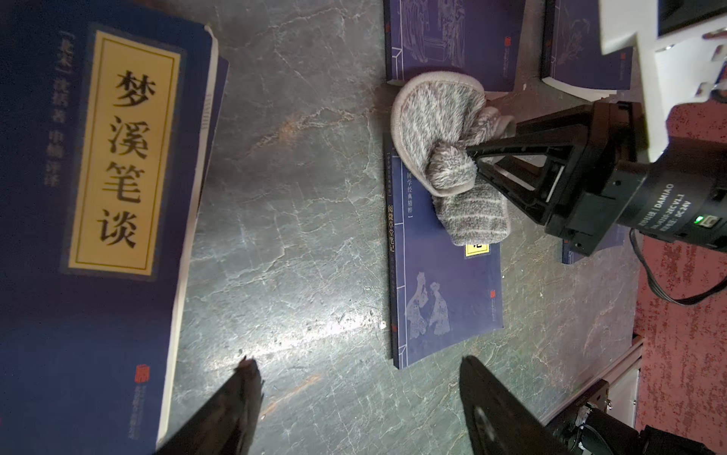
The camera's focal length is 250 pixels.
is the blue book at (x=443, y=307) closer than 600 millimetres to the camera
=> yes
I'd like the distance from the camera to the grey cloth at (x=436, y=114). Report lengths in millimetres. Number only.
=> 204
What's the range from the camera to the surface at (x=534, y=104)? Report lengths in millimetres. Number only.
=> 297
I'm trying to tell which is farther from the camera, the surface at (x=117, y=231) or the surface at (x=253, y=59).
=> surface at (x=253, y=59)
